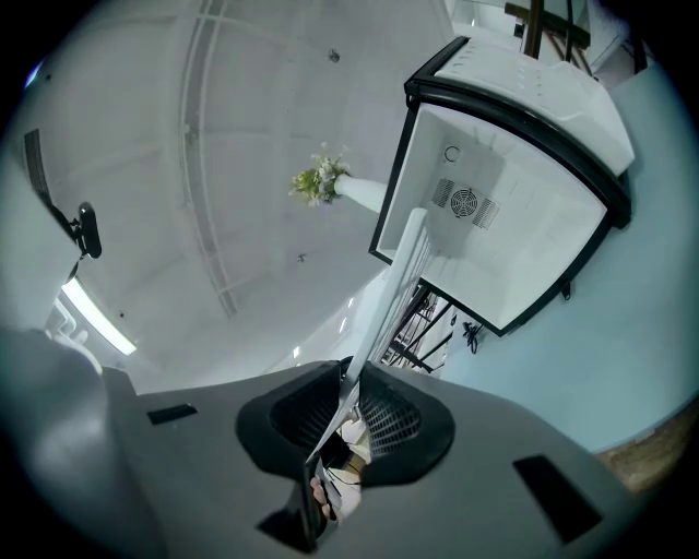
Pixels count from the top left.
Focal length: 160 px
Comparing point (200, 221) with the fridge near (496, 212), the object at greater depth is point (200, 221).
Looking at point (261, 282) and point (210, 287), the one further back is point (261, 282).
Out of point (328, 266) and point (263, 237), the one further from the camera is point (328, 266).
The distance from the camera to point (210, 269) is 1.9 m.
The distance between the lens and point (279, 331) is 2.6 m.
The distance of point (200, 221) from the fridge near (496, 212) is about 2.6 m.
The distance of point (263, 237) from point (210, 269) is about 1.0 m.
